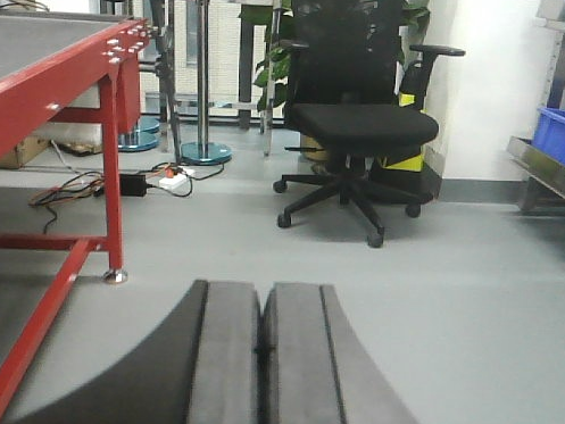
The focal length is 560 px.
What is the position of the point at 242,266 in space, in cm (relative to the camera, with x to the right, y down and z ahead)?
(-13.7, 18.8, 192.8)

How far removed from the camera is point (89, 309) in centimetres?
164.9

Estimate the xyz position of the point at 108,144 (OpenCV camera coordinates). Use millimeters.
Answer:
(-509, -197, 1618)

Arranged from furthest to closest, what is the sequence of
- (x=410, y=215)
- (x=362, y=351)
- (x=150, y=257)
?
(x=410, y=215), (x=150, y=257), (x=362, y=351)

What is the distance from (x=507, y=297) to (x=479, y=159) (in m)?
0.86

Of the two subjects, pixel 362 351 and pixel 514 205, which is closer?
pixel 362 351

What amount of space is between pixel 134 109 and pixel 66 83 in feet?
2.43

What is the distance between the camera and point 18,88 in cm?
95.7

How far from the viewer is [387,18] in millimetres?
2330

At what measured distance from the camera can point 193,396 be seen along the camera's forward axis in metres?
0.08

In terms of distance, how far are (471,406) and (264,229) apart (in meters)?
1.04

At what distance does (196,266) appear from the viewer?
1.91 m

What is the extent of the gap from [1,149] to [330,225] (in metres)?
1.54

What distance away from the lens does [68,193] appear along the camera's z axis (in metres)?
2.35

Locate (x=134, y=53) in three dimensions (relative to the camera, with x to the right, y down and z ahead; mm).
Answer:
(-490, -526, 1836)

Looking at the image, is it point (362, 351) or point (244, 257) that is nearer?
point (362, 351)

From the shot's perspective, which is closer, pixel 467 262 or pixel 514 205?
pixel 467 262

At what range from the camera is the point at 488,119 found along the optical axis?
2454 millimetres

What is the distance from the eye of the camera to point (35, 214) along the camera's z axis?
2173 millimetres

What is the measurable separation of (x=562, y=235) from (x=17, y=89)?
6.779ft

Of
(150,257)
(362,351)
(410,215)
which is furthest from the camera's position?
(410,215)

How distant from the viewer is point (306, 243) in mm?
2107

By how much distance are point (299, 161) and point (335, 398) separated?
111.79 inches
